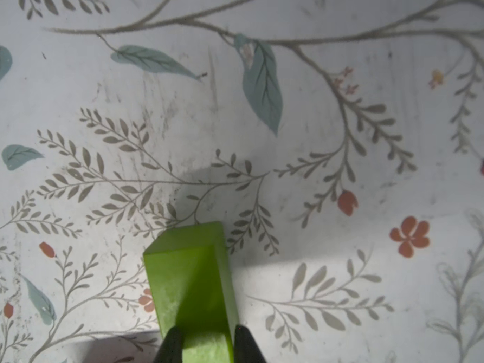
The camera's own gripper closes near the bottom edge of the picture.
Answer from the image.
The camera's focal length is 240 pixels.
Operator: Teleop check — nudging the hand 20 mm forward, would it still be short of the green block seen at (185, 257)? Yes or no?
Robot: no
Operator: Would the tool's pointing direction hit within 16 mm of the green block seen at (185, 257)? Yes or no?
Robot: no
